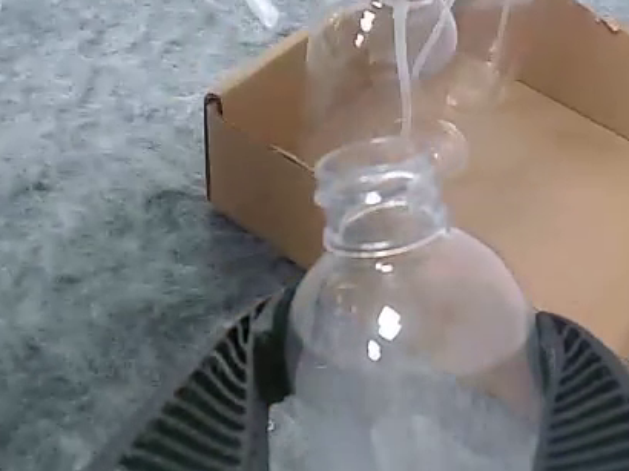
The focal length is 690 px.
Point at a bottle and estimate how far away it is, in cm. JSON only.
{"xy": [414, 355], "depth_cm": 11.6}
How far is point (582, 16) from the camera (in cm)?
29.6
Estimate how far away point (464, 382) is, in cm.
11.4
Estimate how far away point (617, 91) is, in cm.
30.1
